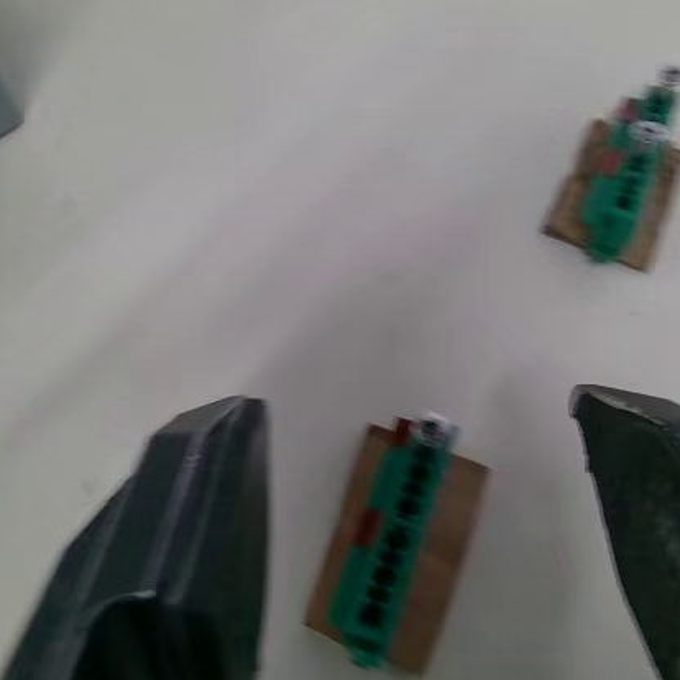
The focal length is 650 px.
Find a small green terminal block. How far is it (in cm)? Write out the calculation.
Pixel: (390, 537)
Edge pixels: (351, 656), (432, 414)
Size in the image = √((432 - 351)² + (656 - 414)²) = 255 px
True size ≈ 4.5 cm
Depth = focal length × true size / size in the image = 650 × 4.5 / 255 = 11.5 cm
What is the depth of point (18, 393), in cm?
14.1
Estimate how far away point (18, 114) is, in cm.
16.8
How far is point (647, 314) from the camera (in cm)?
14.7
